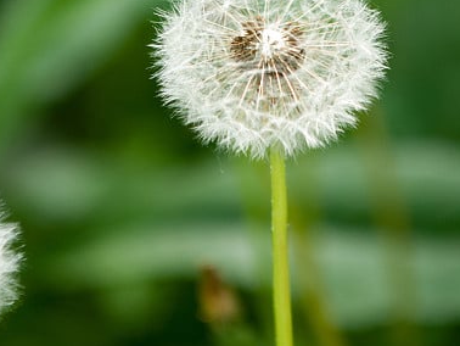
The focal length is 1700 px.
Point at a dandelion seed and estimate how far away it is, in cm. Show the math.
Pixel: (270, 52)
Opposite edges: (158, 62), (382, 45)
Size in pixels = sqrt((382 - 158)^2 + (62 - 45)^2) = 225 px
Actual size ≈ 4.1 cm
Distance = focal length * actual size / size in pixels = 1700 * 4.1 / 225 = 31.0 cm
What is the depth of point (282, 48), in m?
0.31
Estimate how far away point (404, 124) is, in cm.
55.0
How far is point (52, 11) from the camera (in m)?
0.49
